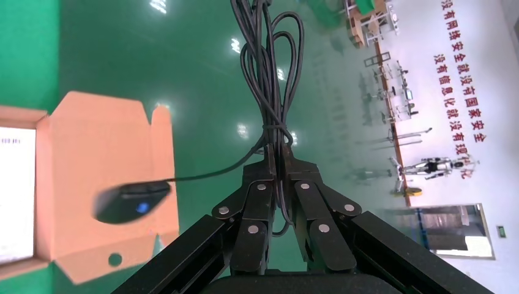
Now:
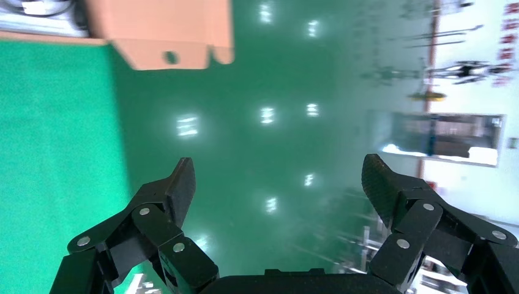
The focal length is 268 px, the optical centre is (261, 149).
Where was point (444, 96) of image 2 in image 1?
[419, 190]
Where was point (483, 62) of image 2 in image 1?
[443, 158]
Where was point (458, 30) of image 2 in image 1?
[414, 132]
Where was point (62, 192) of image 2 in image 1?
out of view
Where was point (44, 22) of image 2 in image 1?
out of view
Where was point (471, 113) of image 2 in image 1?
[450, 204]
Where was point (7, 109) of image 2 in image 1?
out of view
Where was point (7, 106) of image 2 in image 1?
out of view
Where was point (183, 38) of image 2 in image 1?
[129, 237]
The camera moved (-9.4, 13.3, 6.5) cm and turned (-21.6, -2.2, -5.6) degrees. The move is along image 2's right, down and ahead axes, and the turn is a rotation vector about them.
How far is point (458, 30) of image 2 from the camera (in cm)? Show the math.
Match in image 1: (414, 132)
Lens distortion: small
Corrected for the turn = (414, 132) rotated by (21.6, 2.2, 5.6) degrees = (449, 39)
Shift in x = 449 − 458 = -9 px, too small to triangulate
Depth by eye ≈ 377.3 cm
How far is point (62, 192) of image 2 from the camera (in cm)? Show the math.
Match in image 1: out of view, so can't triangulate
Depth by eye ≈ 39.1 cm
